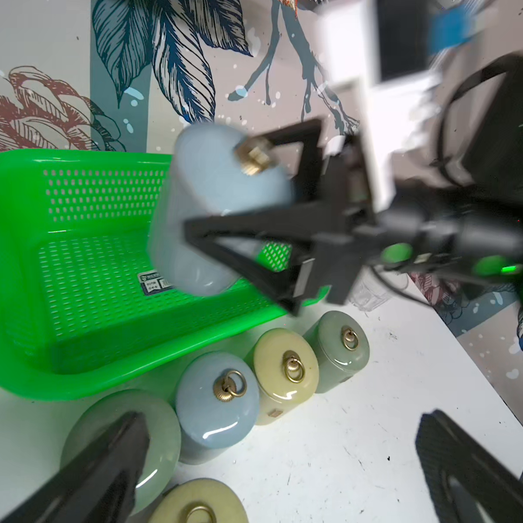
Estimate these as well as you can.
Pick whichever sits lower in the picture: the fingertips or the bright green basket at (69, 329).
The fingertips are lower in the picture.
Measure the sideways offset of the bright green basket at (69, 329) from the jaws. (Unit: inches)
Should be 9.2in left.
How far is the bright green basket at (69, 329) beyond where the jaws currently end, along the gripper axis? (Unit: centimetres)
Approx. 19.1cm.
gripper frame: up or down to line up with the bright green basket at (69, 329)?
It's down.
